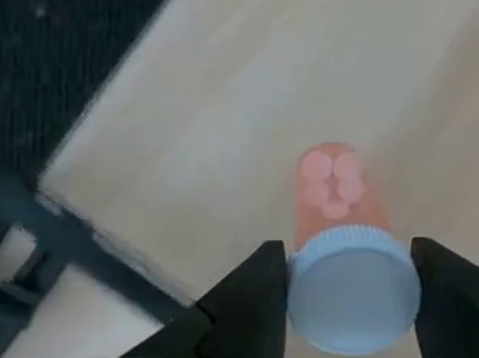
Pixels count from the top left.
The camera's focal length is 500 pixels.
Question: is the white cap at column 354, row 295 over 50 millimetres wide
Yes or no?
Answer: no

